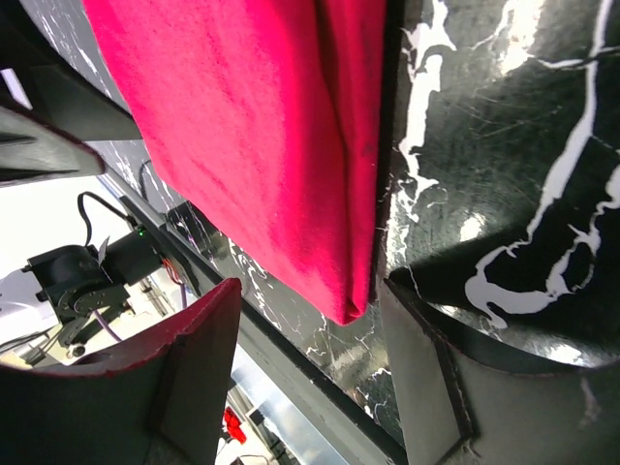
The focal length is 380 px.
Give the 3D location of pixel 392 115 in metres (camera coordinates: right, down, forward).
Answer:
(0.021, -0.033, 0.102)

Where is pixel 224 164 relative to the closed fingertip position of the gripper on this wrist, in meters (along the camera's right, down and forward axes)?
(-0.036, -0.050, 0.010)

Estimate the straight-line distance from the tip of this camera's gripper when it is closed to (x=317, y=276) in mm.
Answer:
5

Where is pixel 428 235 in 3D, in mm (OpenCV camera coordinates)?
(35, 0, 117)

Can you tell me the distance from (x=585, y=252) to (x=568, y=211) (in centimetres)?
1.0

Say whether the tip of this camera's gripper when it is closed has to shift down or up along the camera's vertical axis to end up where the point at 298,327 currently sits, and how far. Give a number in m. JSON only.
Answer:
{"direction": "down", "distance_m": 0.046}

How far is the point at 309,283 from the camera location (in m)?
0.162

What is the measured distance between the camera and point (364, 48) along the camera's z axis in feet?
0.281

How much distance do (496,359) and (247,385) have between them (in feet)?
2.280

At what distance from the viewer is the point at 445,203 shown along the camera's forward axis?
105mm

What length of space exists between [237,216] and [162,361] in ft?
0.376

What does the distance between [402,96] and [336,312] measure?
0.097m

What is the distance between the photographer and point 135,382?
0.062m

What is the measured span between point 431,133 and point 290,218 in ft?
0.179

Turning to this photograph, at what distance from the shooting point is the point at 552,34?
0.214 ft

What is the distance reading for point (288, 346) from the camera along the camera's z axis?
0.346 m

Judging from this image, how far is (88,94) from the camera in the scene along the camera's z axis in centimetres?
25.4

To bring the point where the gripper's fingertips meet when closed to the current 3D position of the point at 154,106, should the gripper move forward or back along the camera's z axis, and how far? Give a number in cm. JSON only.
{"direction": "forward", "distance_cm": 3.7}

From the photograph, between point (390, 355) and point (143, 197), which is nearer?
point (390, 355)

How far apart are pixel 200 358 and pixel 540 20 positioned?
102mm

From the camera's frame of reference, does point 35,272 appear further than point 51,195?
No

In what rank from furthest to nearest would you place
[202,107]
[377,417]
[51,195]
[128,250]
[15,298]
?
[51,195]
[128,250]
[15,298]
[377,417]
[202,107]

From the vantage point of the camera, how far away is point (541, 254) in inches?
3.57

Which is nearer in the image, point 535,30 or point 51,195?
point 535,30

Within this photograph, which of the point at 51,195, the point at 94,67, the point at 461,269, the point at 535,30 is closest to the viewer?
the point at 535,30

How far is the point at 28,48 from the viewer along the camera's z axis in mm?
240

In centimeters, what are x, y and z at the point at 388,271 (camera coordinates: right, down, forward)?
(2.9, 1.3, 14.4)
